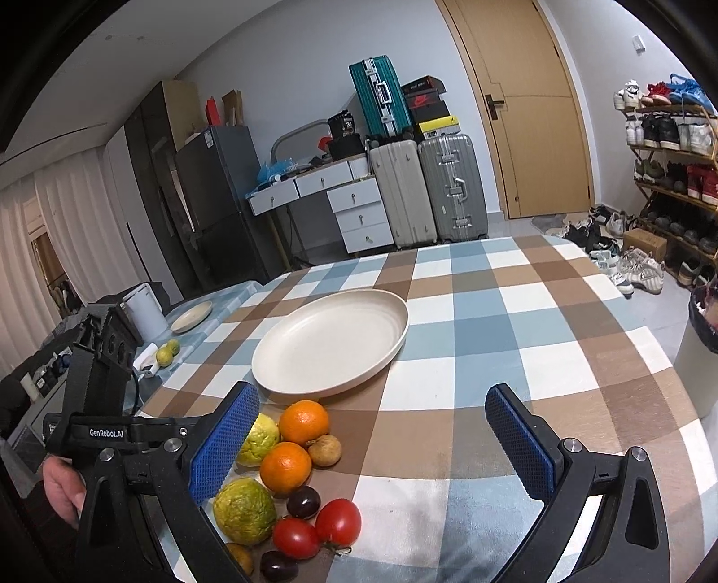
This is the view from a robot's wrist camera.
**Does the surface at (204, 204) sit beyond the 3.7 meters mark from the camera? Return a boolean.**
false

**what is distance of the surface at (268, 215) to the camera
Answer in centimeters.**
That's 205.4 centimeters.

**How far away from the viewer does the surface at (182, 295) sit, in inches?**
Roughly 103.0 inches.

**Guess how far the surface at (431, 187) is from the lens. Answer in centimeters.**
Around 160.6 centimeters.

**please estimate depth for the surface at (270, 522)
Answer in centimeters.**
Around 13.5 centimeters.

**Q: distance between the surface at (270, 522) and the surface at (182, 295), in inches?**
approx 128.5 inches

